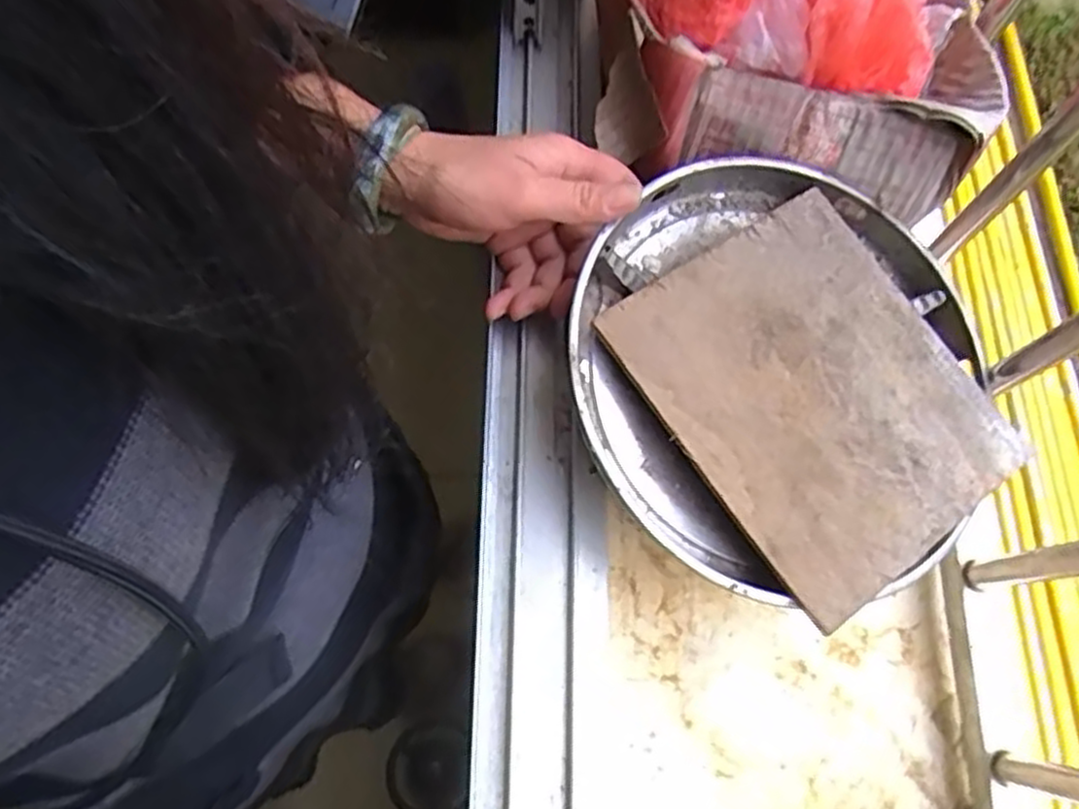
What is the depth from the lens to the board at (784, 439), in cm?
39.3
